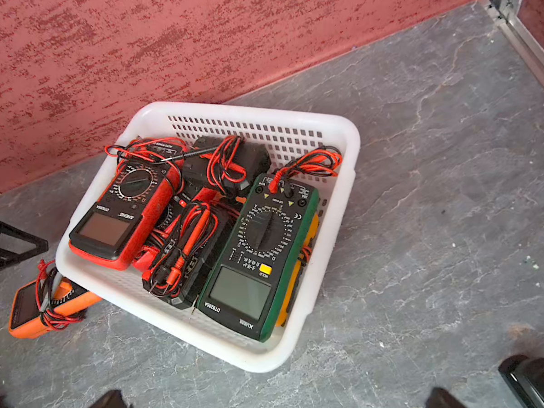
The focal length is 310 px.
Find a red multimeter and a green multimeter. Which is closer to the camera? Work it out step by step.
Red multimeter: pixel (113, 229), depth: about 38.0 cm
Green multimeter: pixel (250, 281), depth: about 32.9 cm
Compare the depths: 32.9 < 38.0
Answer: green multimeter
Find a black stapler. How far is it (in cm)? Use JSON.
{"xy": [541, 386], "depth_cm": 24.6}
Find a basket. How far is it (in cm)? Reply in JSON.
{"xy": [289, 131], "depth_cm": 38.1}
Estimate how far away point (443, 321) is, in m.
0.326
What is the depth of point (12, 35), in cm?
45.8
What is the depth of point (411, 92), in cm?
45.0
